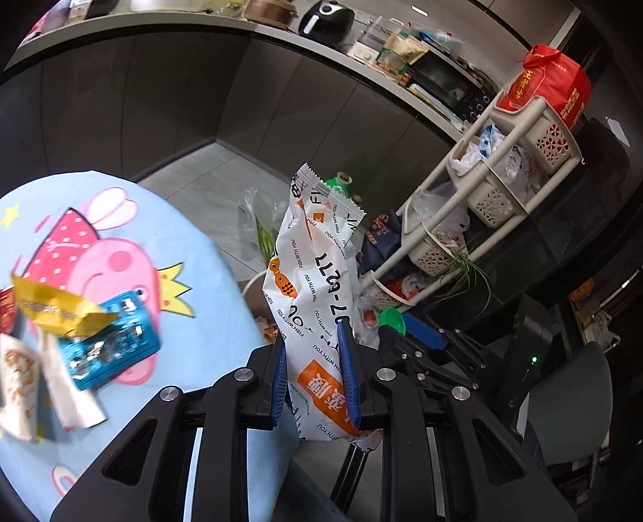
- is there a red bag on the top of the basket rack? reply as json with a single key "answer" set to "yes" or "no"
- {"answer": "yes"}
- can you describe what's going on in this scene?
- a black gripper is holding a tall white snack bag with orange and black print in a kitchen. to the left is a table with a light blue cartoon cloth and a few small packets on it, and to the right is a white rack of baskets filled with bags and other stuff. a curved counter with appliances runs along the back.
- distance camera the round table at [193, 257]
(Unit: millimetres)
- 242 mm
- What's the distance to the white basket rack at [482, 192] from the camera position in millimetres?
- 549 mm
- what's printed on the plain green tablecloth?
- it's light blue, not plain green, with a pink cartoon character
